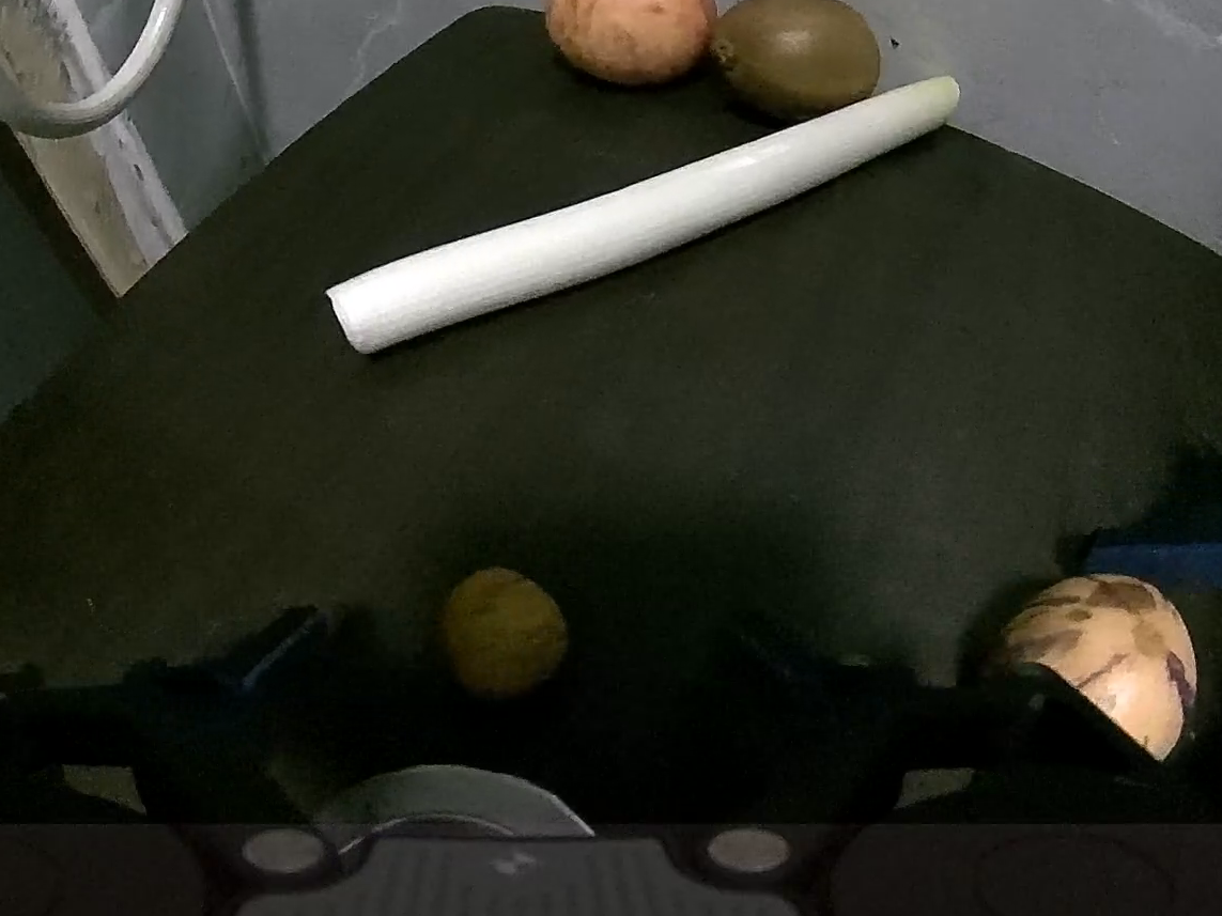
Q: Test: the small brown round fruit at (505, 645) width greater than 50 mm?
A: No.
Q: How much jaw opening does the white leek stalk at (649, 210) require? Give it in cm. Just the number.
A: 2.3
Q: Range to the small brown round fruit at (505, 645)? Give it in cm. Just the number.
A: 15.6
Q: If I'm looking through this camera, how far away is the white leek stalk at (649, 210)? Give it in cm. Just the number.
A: 22.3
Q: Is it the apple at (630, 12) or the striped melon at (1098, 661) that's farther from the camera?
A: apple
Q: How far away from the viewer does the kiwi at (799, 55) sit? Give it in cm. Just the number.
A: 24.5
